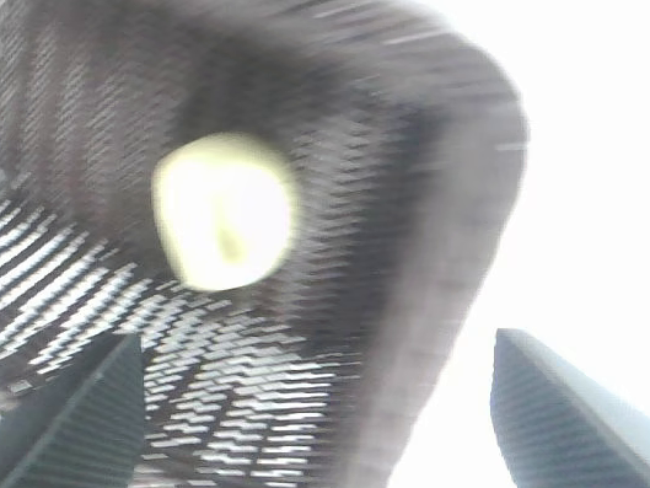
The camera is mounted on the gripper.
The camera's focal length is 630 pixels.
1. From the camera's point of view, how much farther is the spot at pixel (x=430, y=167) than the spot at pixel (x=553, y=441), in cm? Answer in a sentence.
The camera's distance to the spot at pixel (x=430, y=167) is greater than its distance to the spot at pixel (x=553, y=441) by 13.4 centimetres.
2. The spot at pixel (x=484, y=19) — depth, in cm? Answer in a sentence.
The spot at pixel (x=484, y=19) is at a depth of 21.7 centimetres.
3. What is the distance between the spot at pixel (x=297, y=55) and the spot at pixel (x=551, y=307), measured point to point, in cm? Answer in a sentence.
The straight-line distance between the spot at pixel (x=297, y=55) and the spot at pixel (x=551, y=307) is 13.2 centimetres.
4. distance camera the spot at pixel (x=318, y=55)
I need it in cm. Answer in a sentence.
The range from the camera to the spot at pixel (x=318, y=55) is 23.3 centimetres.
